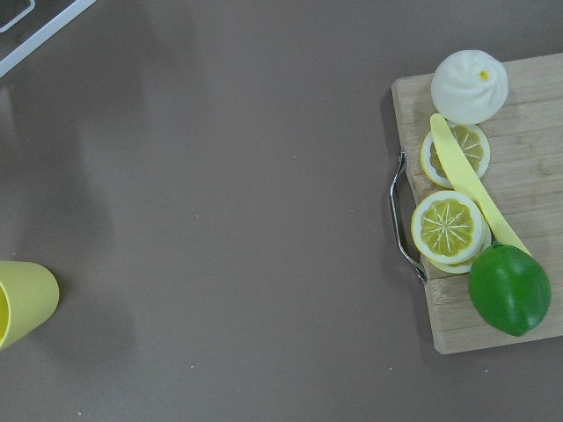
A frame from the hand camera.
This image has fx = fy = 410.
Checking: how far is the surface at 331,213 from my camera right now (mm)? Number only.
363
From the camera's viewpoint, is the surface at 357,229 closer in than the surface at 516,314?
No.
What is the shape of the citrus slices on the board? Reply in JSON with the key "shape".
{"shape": "round"}
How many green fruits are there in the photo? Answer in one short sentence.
There is one green fruit.
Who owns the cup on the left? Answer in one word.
Unknown
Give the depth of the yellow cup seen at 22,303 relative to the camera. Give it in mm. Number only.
297
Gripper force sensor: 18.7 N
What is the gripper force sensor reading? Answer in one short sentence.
The gripper force sensor reads 18.7 N.
